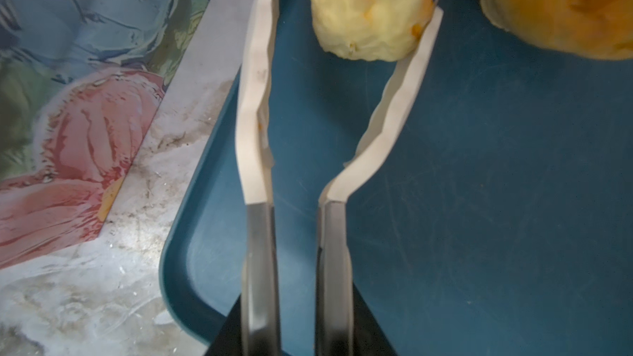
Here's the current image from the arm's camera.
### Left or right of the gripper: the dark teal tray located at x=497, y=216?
Right

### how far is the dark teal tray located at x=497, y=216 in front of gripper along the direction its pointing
~4 cm

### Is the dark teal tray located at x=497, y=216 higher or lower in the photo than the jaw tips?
Higher

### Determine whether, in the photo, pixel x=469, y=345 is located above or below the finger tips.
Below

